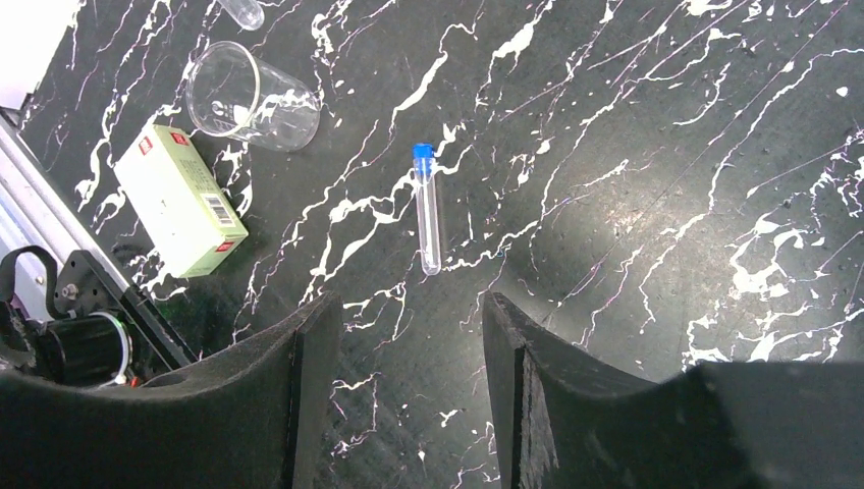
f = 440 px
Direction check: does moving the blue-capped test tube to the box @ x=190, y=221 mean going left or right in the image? Left
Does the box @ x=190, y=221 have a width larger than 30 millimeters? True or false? True
